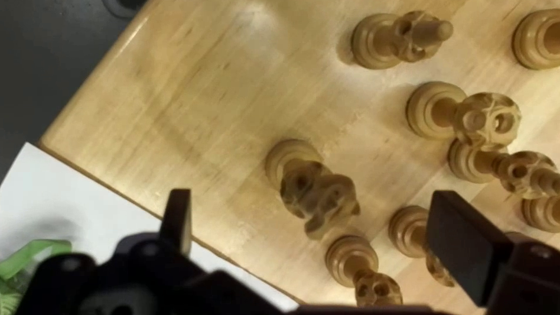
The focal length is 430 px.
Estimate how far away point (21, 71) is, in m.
1.218
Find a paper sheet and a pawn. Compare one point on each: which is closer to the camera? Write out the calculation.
Paper sheet: at (51, 205), depth ~ 24.0 cm
Pawn: at (394, 38), depth ~ 18.2 cm
Compare the depths: 18.2 < 24.0
Closer to the camera: pawn
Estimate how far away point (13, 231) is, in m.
0.241
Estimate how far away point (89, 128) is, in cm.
23.5
